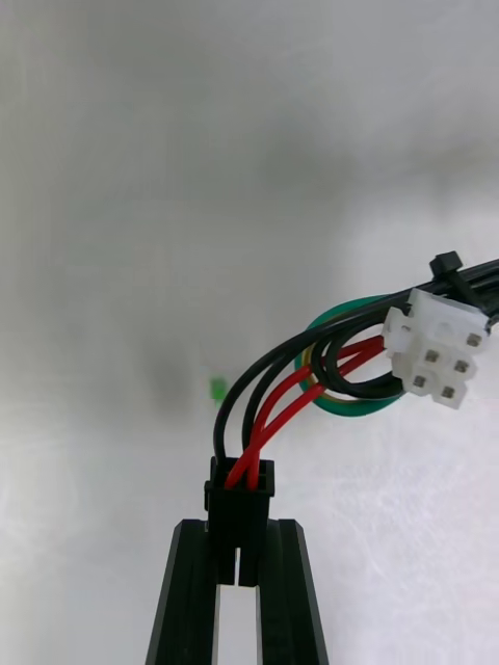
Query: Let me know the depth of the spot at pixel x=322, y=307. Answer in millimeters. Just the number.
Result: 126
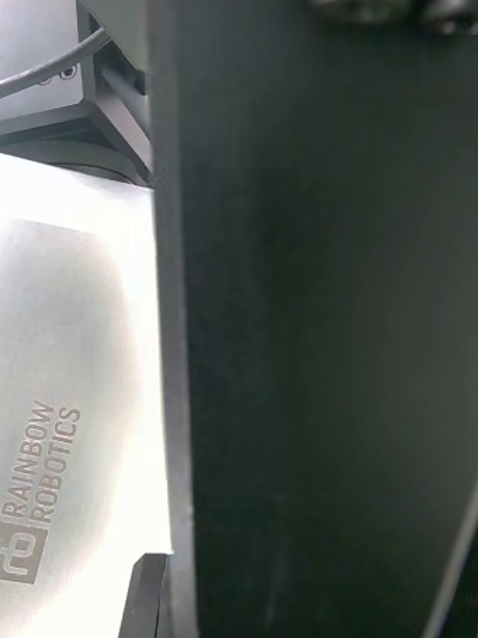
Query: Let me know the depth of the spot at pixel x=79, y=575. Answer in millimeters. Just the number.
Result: 181
